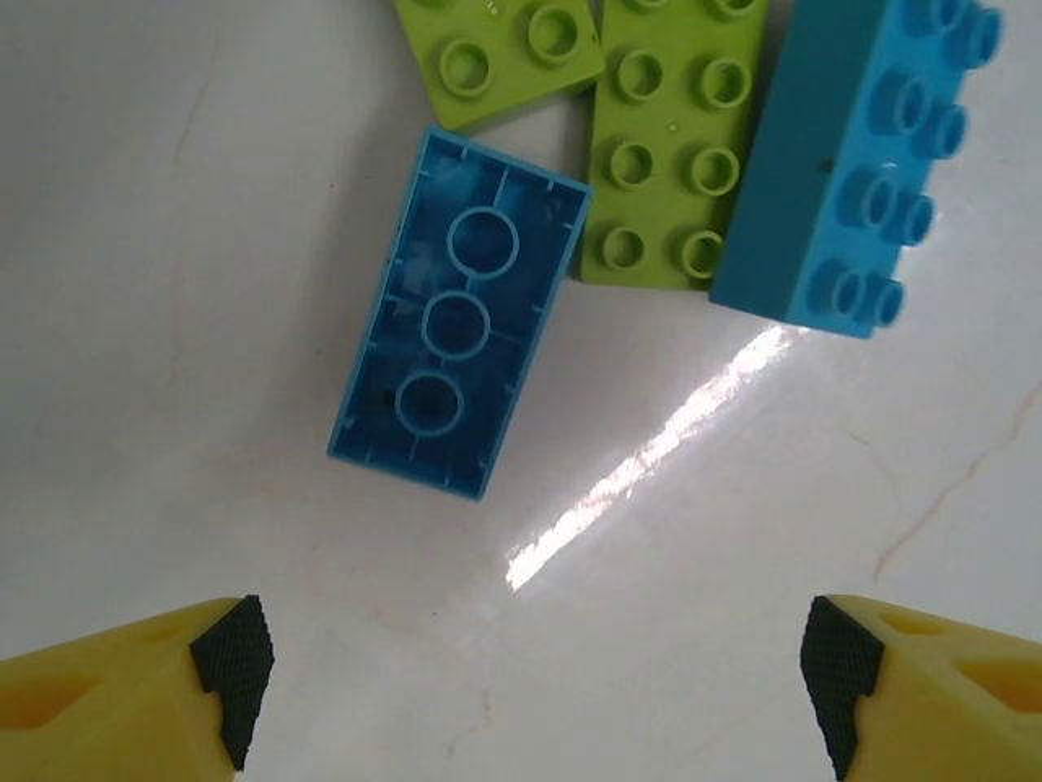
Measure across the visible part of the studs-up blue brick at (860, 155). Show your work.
Real size ≈ 3.4 cm
Endpoints: (759, 126), (928, 176)
Size in the image = √((928 - 759)² + (176 - 126)²) = 176 px
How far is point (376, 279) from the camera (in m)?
0.138
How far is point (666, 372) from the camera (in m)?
0.147
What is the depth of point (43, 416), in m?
0.140
